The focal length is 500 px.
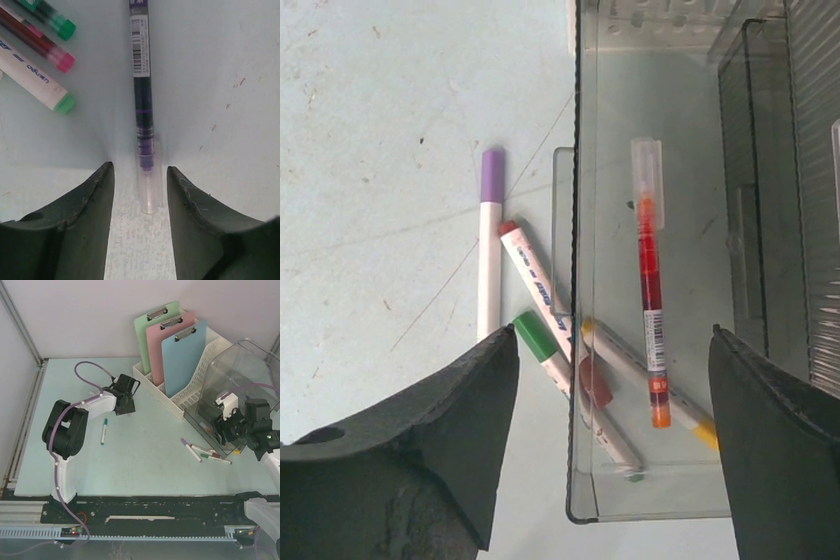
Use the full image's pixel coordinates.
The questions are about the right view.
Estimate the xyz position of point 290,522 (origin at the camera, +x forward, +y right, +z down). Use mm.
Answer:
(53, -27, 24)

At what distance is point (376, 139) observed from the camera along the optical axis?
0.315 meters

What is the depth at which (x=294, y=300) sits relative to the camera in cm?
31.7

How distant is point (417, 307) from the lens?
31.3 centimetres

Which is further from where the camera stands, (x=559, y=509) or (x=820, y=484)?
(x=559, y=509)

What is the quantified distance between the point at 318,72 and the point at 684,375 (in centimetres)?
28.6

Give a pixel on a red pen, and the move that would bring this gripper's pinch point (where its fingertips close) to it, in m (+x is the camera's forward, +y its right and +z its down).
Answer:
(650, 304), offset (0.091, 0.028, -0.005)

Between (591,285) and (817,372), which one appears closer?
(817,372)

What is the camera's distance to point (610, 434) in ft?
0.975

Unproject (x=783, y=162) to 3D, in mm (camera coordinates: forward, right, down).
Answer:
(232, 108, -57)

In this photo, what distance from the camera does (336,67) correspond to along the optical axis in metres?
0.316

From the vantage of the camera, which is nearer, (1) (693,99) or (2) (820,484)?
(2) (820,484)

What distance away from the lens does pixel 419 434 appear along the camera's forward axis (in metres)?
0.078

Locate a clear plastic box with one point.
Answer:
(819, 234)

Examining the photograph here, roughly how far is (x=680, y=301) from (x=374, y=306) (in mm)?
185

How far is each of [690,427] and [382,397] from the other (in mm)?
187

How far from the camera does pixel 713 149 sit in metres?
0.304

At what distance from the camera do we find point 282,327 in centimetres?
31.7

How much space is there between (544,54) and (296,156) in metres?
0.160
